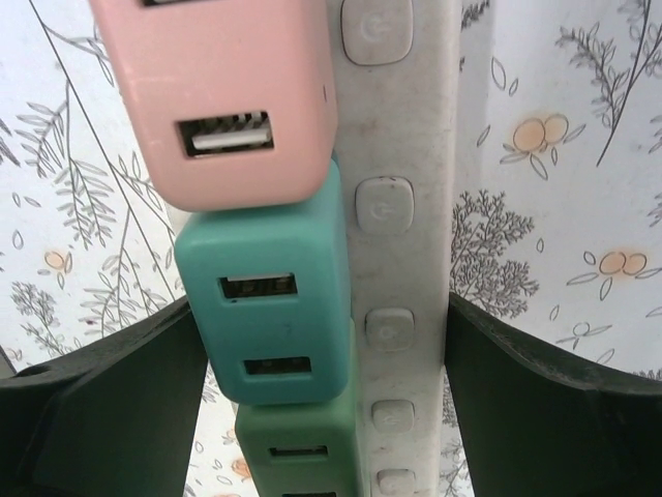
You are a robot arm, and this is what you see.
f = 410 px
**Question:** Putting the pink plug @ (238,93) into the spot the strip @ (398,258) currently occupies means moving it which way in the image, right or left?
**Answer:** right

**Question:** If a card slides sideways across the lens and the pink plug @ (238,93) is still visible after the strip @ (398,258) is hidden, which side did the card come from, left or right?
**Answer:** right

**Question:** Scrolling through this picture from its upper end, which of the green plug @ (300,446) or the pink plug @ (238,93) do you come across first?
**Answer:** the pink plug

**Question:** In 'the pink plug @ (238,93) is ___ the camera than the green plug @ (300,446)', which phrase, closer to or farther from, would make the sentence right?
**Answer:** closer to

